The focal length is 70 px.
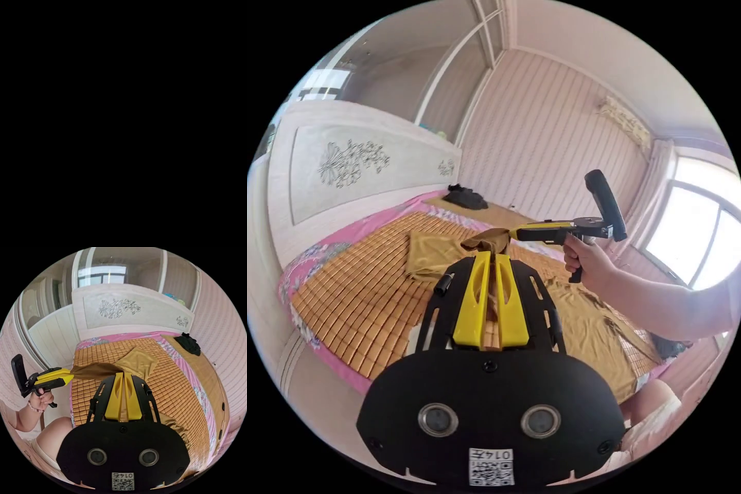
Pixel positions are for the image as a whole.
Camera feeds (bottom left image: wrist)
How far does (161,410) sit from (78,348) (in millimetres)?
824

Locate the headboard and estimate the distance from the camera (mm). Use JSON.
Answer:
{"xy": [128, 313], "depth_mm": 611}

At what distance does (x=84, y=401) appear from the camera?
34.5cm

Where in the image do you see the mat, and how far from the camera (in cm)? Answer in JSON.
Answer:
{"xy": [175, 391], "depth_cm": 40.2}

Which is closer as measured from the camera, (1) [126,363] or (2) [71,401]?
(2) [71,401]

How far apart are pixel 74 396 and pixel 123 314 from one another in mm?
840

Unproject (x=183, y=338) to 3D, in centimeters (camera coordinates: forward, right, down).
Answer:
(80.8, 93.0, -54.3)

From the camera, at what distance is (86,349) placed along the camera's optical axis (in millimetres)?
577

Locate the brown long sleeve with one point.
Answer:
(98,370)

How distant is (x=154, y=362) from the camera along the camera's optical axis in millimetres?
512

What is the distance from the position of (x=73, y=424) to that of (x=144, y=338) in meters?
0.913

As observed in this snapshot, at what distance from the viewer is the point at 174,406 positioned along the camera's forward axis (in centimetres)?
34.6

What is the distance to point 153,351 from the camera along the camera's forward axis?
1.971 feet

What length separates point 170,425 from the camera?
28.6 centimetres

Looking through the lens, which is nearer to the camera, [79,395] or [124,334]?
[79,395]

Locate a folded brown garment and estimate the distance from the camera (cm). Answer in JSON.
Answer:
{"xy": [139, 361], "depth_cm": 50.3}

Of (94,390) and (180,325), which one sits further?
(180,325)

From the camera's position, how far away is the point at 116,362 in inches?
19.63

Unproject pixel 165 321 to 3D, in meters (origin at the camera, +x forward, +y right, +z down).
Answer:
(0.766, 0.598, -0.745)

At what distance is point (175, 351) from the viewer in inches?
25.60

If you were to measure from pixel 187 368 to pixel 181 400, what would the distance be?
0.355 m
